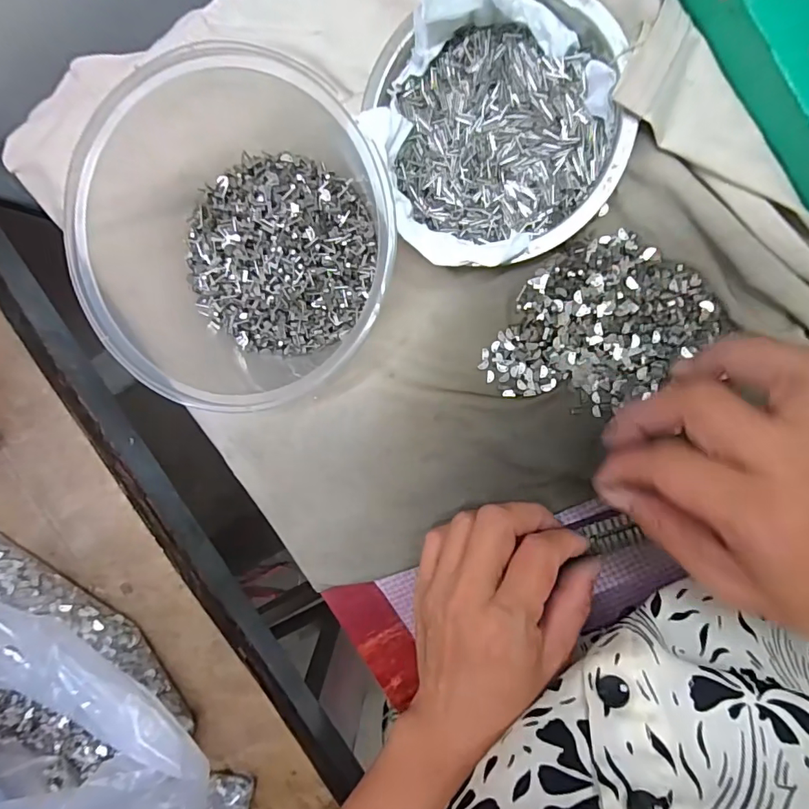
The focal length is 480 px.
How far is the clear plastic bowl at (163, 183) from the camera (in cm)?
22.0
